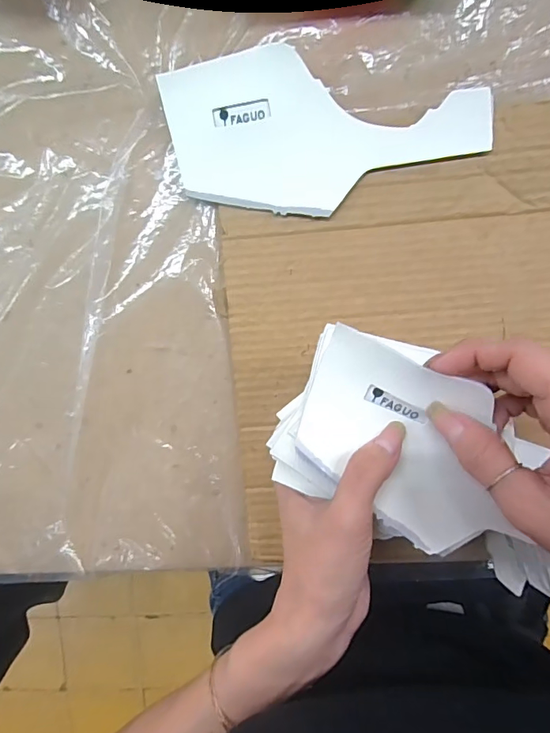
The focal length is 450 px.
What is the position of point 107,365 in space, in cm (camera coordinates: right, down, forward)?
(-11.4, -0.1, 30.6)

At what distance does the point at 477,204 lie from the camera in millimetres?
285

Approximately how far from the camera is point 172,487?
12.53 inches

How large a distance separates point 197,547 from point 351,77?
12.92 inches

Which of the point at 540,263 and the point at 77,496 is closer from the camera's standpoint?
the point at 540,263

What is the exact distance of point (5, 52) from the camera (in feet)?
0.924

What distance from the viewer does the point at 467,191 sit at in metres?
0.284

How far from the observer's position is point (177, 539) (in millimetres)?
323

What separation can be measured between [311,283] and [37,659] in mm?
1293

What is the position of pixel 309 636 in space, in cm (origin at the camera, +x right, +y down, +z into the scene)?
(1.7, 13.4, 22.5)

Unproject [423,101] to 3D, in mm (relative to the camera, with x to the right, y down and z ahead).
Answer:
(91, -162, 277)

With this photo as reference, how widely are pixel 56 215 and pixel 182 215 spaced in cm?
8.5

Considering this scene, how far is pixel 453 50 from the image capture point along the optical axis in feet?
0.912

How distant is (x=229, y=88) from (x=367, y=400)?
0.671 ft

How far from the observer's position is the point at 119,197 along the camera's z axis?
0.959ft

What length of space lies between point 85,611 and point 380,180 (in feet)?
4.011

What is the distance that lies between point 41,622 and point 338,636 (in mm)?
1162

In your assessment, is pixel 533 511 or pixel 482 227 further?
pixel 482 227

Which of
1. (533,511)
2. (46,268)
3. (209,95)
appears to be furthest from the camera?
(46,268)

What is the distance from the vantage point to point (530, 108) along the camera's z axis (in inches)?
10.70

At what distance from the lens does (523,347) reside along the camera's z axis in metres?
0.191

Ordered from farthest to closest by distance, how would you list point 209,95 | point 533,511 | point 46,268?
point 46,268, point 209,95, point 533,511
